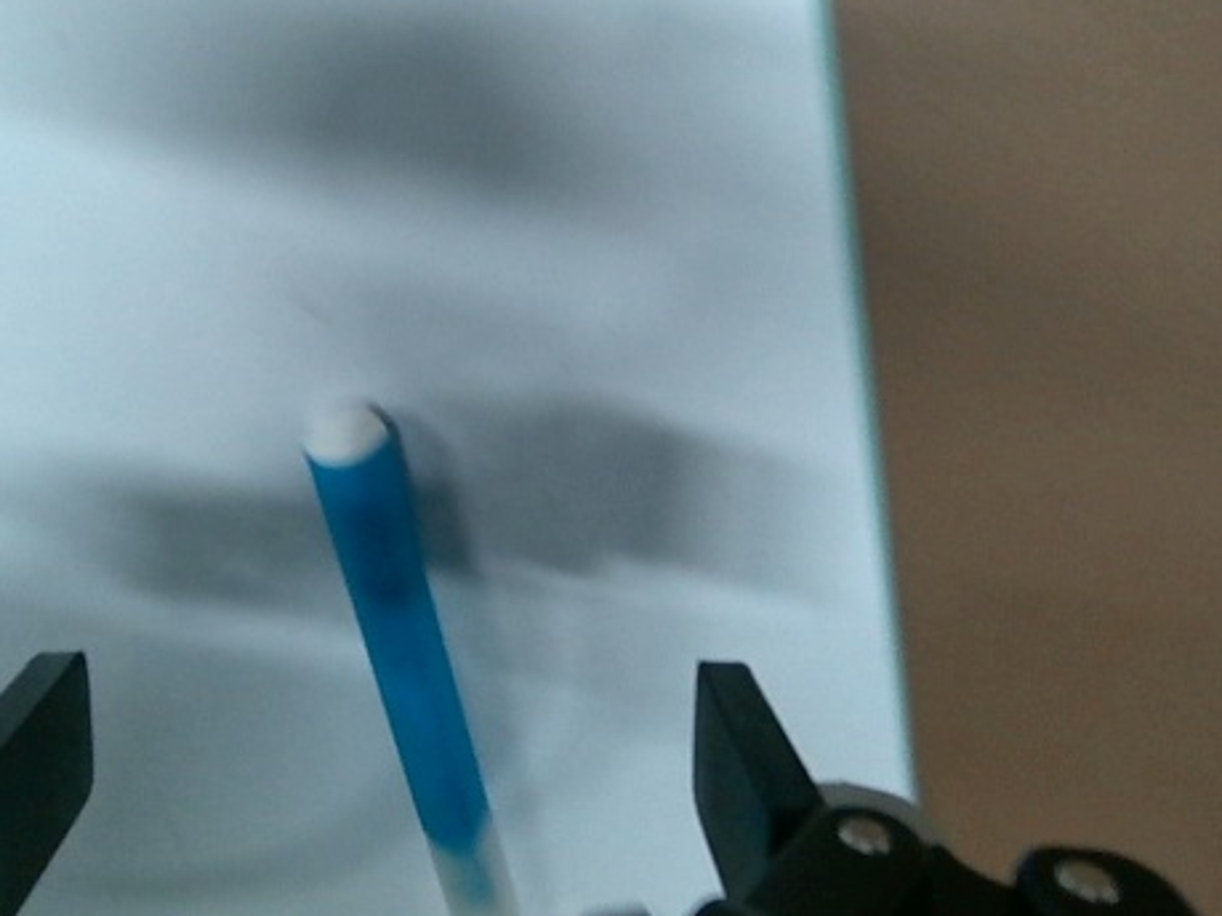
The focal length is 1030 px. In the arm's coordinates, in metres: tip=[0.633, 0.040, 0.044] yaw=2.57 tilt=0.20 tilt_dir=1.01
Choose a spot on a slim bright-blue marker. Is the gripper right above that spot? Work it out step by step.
Slim bright-blue marker: at (352, 451)
Going straight down, the gripper lands at: (410, 567)
Offset right in the image ~ -0.010 m
Offset up in the image ~ 0.025 m
Image right, in the arm's axes = (cos(yaw), sin(yaw)) = (cos(2.57), sin(2.57)) = (-0.841, 0.541)
Image up, in the arm's axes = (-sin(yaw), cos(yaw)) = (-0.541, -0.841)
Move = offset right * image right + offset up * image up = -0.010 * (-0.841, 0.541) + 0.025 * (-0.541, -0.841) = (-0.005, -0.026) m
Goal = tip + move = (0.633, 0.040) + (-0.005, -0.026) = (0.628, 0.014) m
Length of the move = sqrt((-0.005)**2 + (-0.026)**2) = 0.026 m
Lined up (within 0.02 m)? 0.026 >= 0.02, so no
